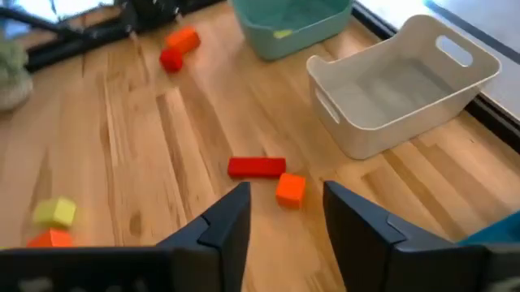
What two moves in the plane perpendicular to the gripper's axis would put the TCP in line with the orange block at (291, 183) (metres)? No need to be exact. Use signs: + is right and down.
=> (+0.02, +0.09)
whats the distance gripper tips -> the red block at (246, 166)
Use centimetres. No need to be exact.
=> 25
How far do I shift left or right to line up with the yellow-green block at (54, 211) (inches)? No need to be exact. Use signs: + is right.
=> -11
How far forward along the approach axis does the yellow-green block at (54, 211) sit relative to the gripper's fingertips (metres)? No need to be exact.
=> 0.19
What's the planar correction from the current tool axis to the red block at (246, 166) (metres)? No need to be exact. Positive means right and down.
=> (-0.04, +0.09)
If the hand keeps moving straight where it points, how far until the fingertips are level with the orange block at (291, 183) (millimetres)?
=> 181
